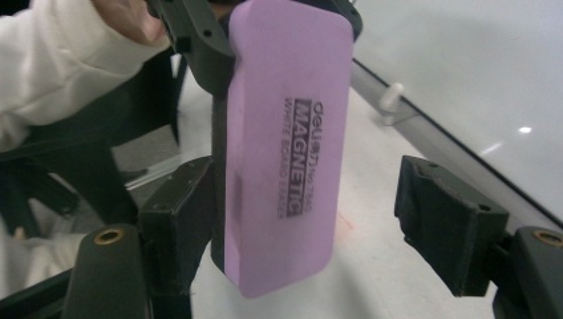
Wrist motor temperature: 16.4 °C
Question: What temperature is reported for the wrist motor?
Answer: 16.4 °C

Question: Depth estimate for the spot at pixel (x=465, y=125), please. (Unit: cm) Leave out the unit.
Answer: 17.8

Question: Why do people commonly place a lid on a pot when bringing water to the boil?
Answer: A lid retains heat and steam, so the water boils more quickly.

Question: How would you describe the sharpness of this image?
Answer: Somewhat soft and slightly blurred.

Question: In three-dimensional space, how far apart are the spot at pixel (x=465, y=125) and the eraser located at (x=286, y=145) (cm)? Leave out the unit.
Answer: 13.3

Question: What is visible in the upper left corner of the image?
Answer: A person's hand and forearm in a pale sleeve are visible there.

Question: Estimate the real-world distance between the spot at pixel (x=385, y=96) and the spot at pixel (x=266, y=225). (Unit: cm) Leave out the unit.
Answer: 16.9

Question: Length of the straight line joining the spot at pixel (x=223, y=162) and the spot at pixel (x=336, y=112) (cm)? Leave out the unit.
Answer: 5.4

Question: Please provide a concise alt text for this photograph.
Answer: A purple magnetic whiteboard eraser is positioned above a pale surface, with dark gripper jaws on either side.

